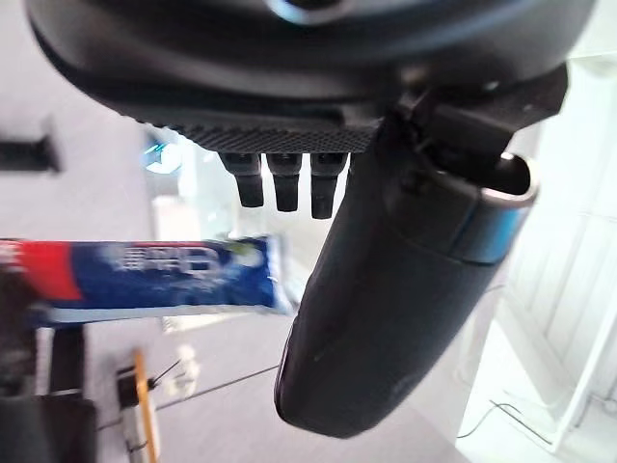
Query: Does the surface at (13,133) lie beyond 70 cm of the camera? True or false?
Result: False.
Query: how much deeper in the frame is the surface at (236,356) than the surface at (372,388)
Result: Roughly 70.2 cm.
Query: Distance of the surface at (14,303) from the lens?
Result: 13.0 cm, roughly.
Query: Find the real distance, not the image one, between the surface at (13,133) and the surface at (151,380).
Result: Estimated: 52.5 cm.
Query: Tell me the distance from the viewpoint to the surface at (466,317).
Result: 6.4 cm or so.
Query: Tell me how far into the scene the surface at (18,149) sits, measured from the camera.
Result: Depth: 39.0 cm.
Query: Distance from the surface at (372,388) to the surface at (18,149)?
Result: Around 54.1 cm.
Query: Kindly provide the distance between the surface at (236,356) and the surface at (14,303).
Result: My estimate is 70.3 cm.
